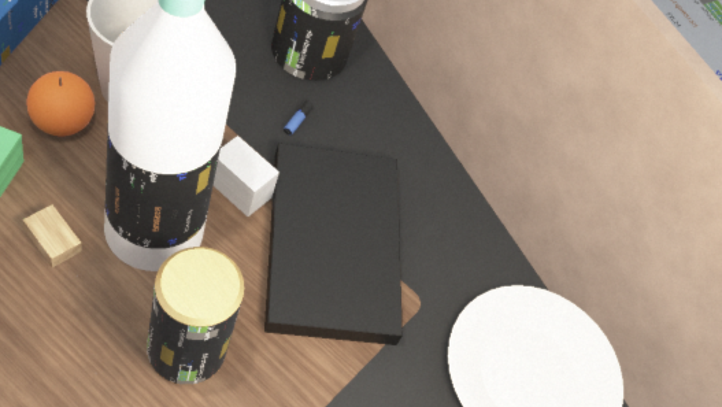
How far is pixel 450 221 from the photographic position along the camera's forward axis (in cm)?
94.2

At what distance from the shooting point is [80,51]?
94.6cm

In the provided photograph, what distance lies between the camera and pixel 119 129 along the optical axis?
68.6 centimetres

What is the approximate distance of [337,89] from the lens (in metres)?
0.998

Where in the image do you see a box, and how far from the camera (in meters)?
[334,247], 0.868 meters

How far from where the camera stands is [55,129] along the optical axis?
85.8cm

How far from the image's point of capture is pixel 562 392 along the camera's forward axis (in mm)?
865

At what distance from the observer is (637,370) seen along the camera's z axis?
1.120 meters

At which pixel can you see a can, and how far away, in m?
(193, 314), 0.692 m

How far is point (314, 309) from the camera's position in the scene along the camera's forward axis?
0.830 m

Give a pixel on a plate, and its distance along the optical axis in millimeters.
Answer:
(536, 373), 869 millimeters

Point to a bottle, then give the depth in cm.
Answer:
(165, 124), 65.9 cm
